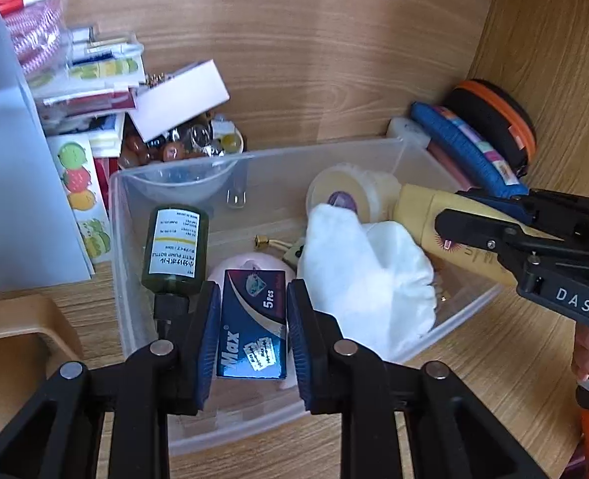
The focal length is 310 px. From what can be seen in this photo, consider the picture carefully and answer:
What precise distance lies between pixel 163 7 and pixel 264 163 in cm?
16.2

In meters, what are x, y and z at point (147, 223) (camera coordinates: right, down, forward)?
(-0.107, -0.011, 0.204)

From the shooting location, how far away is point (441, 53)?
1.149 ft

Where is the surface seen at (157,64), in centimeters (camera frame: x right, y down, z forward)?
(-11.7, -15.4, 21.6)

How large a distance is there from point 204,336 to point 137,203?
13.9cm

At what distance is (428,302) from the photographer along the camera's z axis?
0.593 feet

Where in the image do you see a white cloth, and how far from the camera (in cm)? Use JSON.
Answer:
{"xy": [365, 275], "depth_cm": 15.6}

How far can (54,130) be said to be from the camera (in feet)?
0.399

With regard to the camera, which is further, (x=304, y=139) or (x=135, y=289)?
(x=304, y=139)

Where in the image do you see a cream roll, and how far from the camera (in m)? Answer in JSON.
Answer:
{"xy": [340, 190], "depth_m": 0.220}

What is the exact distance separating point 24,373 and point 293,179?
22.5 cm

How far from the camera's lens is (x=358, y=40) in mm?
289

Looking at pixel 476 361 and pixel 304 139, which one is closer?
pixel 476 361

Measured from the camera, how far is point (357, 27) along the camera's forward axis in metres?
0.274

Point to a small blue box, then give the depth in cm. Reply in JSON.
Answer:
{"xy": [253, 329], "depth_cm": 11.4}

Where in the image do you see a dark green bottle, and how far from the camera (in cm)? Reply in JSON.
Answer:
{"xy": [174, 250], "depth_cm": 17.0}

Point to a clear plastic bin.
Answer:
(117, 210)

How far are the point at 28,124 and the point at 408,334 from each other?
238 millimetres

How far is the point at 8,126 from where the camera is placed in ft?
0.296

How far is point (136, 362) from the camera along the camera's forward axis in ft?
0.221

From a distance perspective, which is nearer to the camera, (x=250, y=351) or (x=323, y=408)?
(x=323, y=408)

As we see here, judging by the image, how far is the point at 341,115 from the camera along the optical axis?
1.188ft
